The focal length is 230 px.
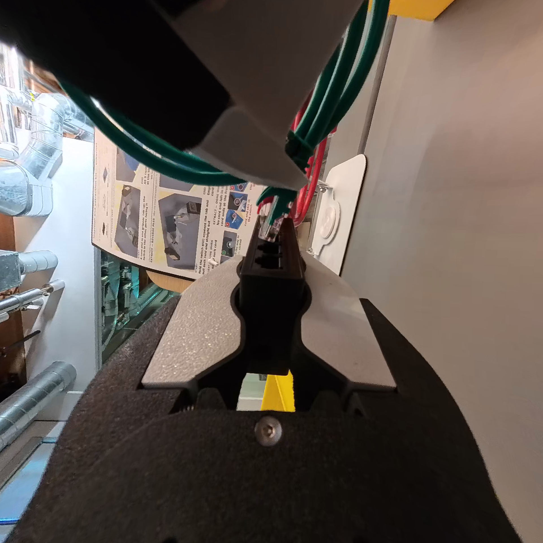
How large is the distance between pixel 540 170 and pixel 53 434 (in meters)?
4.15

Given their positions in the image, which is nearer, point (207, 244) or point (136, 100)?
point (136, 100)

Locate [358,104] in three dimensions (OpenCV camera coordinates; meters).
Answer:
(0.156, -0.300, 0.409)

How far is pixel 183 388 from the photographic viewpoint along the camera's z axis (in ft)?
0.20

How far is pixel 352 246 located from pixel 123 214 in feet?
1.37

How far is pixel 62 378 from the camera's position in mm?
2617

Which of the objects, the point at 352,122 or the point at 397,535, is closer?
the point at 397,535

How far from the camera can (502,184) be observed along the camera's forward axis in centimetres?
16.5

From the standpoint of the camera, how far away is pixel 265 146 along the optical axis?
6.2cm

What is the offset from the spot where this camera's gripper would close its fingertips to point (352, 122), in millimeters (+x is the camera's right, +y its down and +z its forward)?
(151, -268, 278)

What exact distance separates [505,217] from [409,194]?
106 mm

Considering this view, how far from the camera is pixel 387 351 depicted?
0.237 feet

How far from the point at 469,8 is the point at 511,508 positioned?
0.39 metres

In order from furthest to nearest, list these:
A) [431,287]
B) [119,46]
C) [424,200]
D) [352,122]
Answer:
[352,122] > [424,200] > [431,287] > [119,46]

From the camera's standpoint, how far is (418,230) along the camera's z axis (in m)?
0.23

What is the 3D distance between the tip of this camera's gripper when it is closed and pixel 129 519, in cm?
11.9

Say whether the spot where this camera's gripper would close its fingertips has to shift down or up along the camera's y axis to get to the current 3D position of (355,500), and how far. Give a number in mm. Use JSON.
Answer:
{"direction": "down", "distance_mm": 49}

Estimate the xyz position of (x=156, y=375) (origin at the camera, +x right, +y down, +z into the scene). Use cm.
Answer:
(-3.2, 2.9, 6.4)

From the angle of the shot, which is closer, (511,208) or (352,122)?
(511,208)

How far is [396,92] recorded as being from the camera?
11.85 inches

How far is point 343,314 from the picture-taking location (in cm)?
8.6

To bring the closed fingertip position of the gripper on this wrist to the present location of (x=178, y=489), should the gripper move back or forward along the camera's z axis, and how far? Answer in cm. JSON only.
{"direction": "back", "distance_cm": 10.3}

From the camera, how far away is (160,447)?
1.83 inches

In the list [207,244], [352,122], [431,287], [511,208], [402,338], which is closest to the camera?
[402,338]

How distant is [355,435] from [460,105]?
28.7 cm

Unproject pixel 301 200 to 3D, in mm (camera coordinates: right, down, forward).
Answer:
(20, -48, 155)
